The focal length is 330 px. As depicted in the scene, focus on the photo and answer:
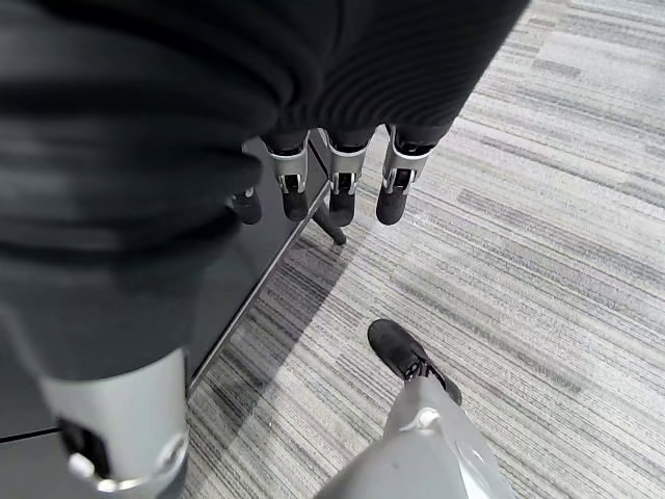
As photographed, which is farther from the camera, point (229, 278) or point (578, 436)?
point (578, 436)

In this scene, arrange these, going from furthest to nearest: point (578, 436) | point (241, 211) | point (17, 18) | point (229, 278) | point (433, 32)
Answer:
point (578, 436) > point (229, 278) > point (241, 211) > point (433, 32) > point (17, 18)

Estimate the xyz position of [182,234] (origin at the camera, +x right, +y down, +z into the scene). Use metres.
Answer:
(-0.025, -0.006, 0.060)

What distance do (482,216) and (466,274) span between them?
0.374 feet

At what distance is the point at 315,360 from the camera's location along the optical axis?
0.619 meters

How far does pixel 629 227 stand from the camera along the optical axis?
0.518m

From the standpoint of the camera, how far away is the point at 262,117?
0.217 ft

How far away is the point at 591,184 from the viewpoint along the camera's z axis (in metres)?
0.552

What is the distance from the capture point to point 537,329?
20.50 inches

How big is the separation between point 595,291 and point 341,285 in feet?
1.342

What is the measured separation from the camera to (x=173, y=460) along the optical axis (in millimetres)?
76

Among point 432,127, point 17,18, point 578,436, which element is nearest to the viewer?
point 17,18

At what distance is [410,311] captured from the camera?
0.589m

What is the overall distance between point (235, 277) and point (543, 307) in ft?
1.589

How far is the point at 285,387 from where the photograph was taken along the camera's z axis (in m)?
0.623

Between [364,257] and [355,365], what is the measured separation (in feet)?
0.677

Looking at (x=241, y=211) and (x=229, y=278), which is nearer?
(x=241, y=211)

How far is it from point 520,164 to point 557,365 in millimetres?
352

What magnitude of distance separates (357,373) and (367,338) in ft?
0.212

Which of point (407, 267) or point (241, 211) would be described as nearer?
point (241, 211)

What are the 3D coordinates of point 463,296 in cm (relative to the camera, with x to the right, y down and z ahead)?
(25.6, 5.3, 56.8)

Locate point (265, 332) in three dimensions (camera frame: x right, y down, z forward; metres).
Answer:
(-0.104, 0.136, 0.671)

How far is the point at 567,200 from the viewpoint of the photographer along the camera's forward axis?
558 mm
